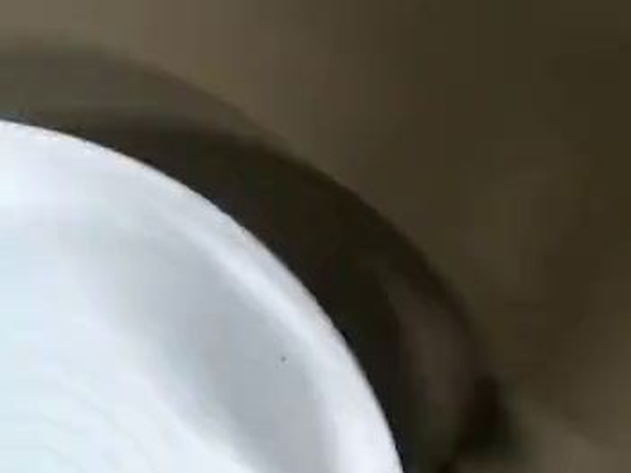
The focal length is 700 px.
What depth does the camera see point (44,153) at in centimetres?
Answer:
14.1
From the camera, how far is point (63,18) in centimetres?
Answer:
16.6
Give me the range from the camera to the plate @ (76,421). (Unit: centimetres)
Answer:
15.5
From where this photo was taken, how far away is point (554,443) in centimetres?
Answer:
14.9
